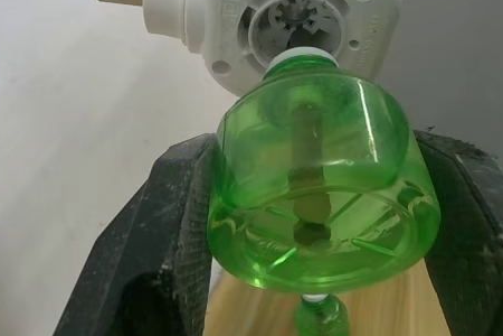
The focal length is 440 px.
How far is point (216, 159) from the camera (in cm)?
8.7
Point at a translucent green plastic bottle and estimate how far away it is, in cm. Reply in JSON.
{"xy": [324, 207], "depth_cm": 7.7}
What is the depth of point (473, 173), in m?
0.073
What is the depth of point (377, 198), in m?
0.074
